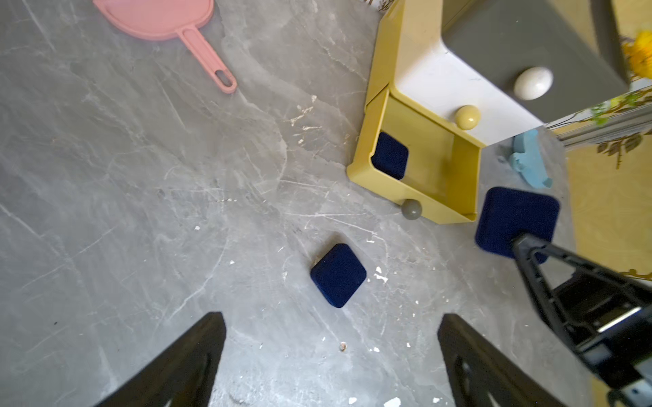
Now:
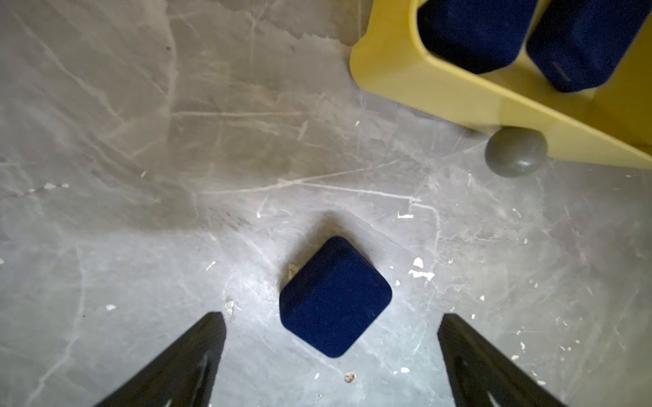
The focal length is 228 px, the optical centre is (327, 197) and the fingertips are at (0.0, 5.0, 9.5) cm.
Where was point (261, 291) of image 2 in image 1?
[301, 269]
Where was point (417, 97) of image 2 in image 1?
[372, 184]
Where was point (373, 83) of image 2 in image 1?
[354, 177]
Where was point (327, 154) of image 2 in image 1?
[336, 205]
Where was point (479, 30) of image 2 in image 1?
[389, 165]
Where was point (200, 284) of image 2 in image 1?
[274, 258]
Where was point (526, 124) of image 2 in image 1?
[413, 197]
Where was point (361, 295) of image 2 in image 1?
[352, 269]
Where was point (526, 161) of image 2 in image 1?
[414, 211]
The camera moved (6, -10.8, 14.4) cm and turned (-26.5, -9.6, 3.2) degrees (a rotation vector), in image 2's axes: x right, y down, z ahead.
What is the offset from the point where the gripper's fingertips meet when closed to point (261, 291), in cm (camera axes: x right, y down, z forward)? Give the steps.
In image 1: (301, 269)
Lens distortion: small
With the camera's turn undone = (301, 269) rotated by (26.5, 9.6, -3.2) degrees = (341, 161)
Disparity in y = 161 − 291 = -130 px
Pixels from centre = 161 − 197 = -36 px
Depth = (focal length × move down − pixels from centre × move ahead) ÷ disparity = (228 × (-10.8) − (-36) × 14.4) ÷ (-130) = (-2462.4 − (-518.4)) ÷ (-130) = -1944 ÷ (-130) = 15.0 cm
Right of the camera ≈ -4.4 cm
Down from the camera ≈ 5.8 cm
From the fingertips = (right, down, depth) − fingertips = (-4.4, 5.8, 15.0) − (0.0, 5.0, 9.5) = (-4.4, 0.8, 5.5) cm
Between the fingers? no
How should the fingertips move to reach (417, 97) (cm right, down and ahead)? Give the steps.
In image 1: (372, 184)
Lens distortion: small
With the camera's turn undone = (372, 184) rotated by (26.5, 9.6, -3.2) degrees = (421, 58)
Disparity in y = 58 − 97 = -39 px
Pixels from centre = 58 − 197 = -139 px
Depth = (focal length × move down − pixels from centre × move ahead) ÷ disparity = (228 × (-10.8) − (-139) × 14.4) ÷ (-39) = (-2462.4 − (-2001.6)) ÷ (-39) = -460.8 ÷ (-39) = 11.8 cm
Right of the camera ≈ 4.7 cm
Down from the camera ≈ -4.8 cm
From the fingertips = (right, down, depth) − fingertips = (4.7, -4.8, 11.8) − (0.0, 5.0, 9.5) = (4.7, -9.8, 2.3) cm
Between the fingers? no
